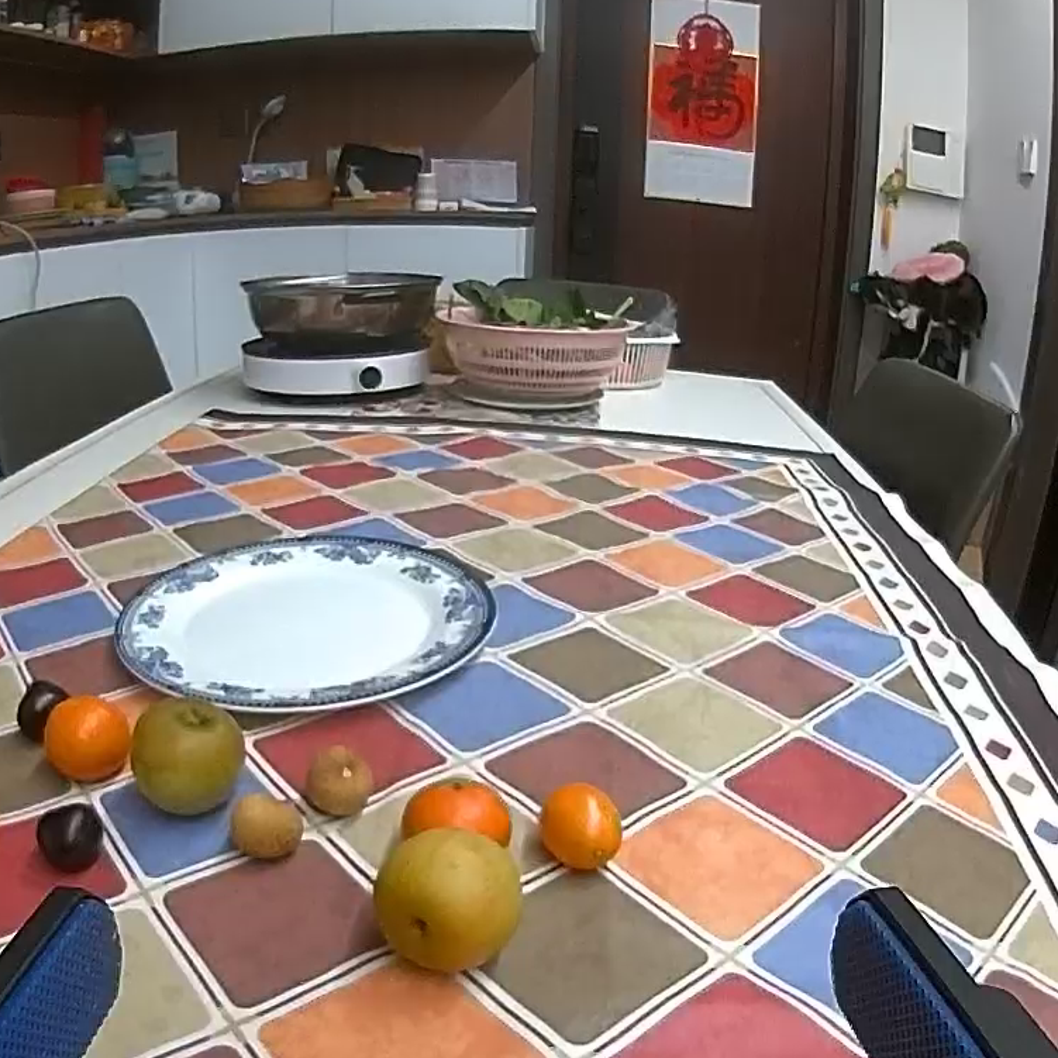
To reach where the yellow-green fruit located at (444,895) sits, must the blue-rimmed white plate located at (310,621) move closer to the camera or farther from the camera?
closer
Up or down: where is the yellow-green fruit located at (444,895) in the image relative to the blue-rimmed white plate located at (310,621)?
down
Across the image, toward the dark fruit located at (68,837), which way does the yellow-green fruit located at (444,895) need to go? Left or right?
left
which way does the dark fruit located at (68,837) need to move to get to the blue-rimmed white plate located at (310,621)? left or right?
right
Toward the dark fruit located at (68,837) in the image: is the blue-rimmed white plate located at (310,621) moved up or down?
down
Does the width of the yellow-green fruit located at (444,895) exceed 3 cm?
yep
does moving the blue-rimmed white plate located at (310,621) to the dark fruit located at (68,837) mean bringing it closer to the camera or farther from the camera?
closer
